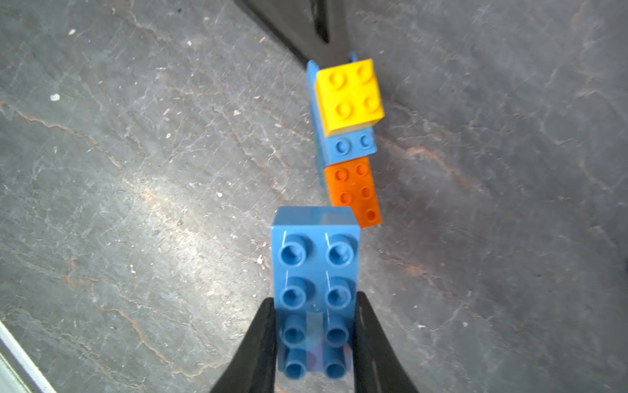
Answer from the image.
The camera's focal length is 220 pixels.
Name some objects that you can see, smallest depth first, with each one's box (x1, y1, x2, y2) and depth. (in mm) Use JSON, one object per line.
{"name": "yellow toy brick", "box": [316, 59, 384, 137], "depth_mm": 124}
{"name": "orange toy brick", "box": [324, 157, 381, 229], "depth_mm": 161}

